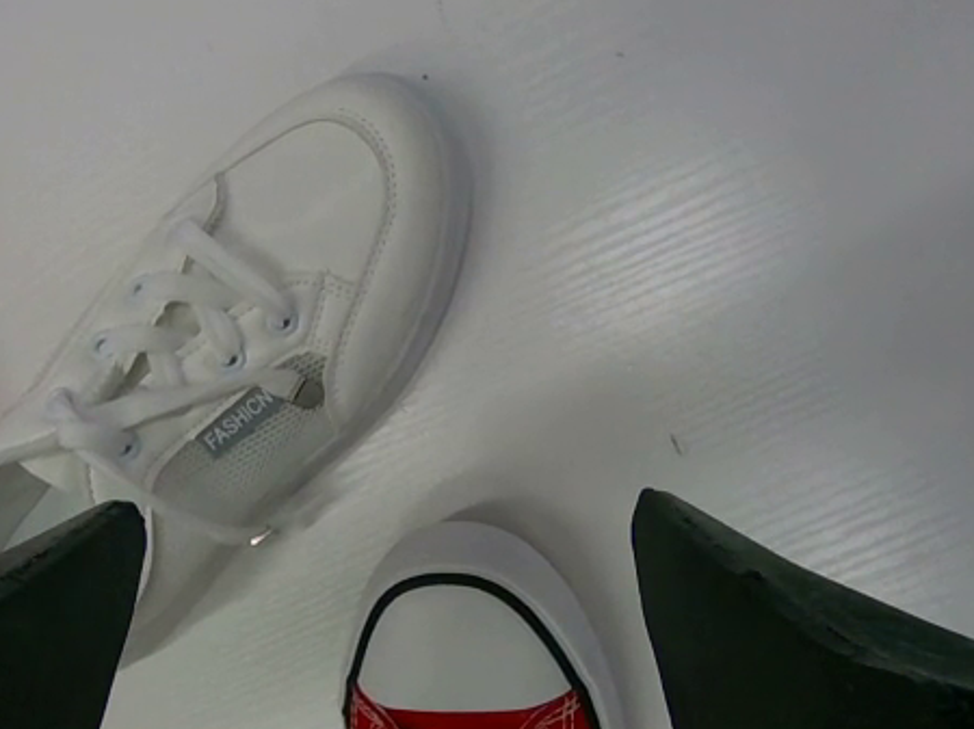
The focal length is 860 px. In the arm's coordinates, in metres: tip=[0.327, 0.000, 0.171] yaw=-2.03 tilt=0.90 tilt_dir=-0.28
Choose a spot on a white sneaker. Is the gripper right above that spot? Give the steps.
White sneaker: pixel (273, 312)
Going straight down, the gripper lands at: (496, 463)
Error right in the picture: about -0.057 m
Error up in the picture: about 0.048 m
Picture right, in the arm's axes = (cos(yaw), sin(yaw)) = (cos(-2.03), sin(-2.03)) = (-0.443, -0.896)
Picture up, in the arm's axes = (-sin(yaw), cos(yaw)) = (0.896, -0.443)
Move = error right * picture right + error up * picture up = -0.057 * (-0.443, -0.896) + 0.048 * (0.896, -0.443) = (0.068, 0.030) m
Target = tip + move = (0.327, 0.000) + (0.068, 0.030) = (0.395, 0.030) m
Distance to move = sqrt(0.068^2 + 0.030^2) = 0.074 m
Lined up (within 0.02 m)? 0.074 >= 0.02, so no
